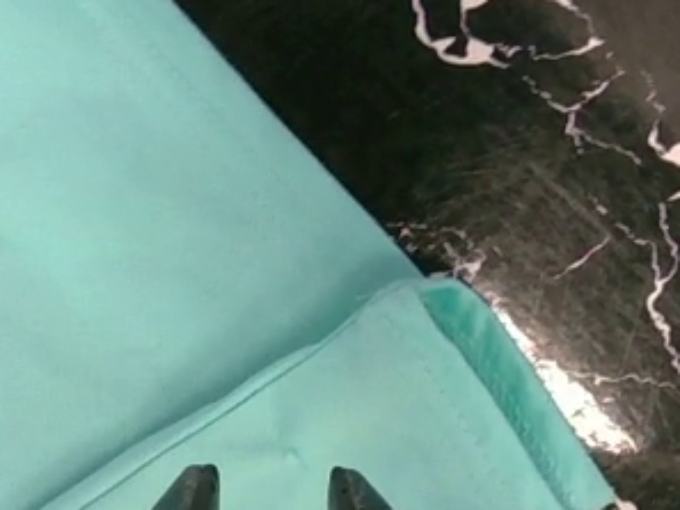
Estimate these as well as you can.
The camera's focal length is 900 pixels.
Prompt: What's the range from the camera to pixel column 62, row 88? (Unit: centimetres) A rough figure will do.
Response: Close to 22 centimetres.

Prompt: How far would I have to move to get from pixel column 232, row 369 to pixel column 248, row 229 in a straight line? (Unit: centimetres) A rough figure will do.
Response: roughly 4 centimetres

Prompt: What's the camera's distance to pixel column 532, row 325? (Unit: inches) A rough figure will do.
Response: Approximately 9 inches.

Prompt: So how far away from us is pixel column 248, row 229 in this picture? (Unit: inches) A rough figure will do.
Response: Roughly 9 inches from the viewpoint.

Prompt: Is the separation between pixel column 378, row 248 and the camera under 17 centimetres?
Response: no

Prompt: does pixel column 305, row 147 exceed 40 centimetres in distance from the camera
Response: no

